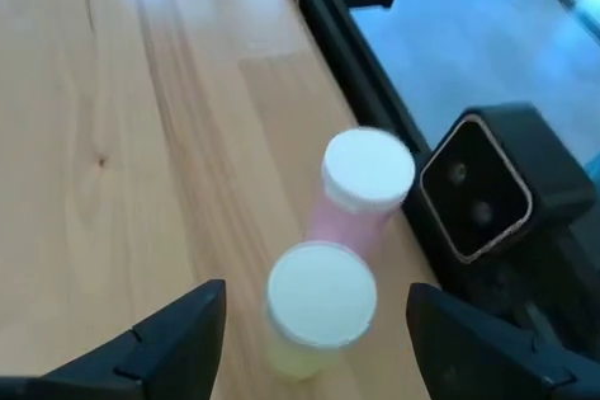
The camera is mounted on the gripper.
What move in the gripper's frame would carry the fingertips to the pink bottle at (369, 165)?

right by 15mm, up by 32mm, forward by 21mm

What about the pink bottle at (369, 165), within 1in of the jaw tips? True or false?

false

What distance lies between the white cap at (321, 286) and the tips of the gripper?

about 13mm

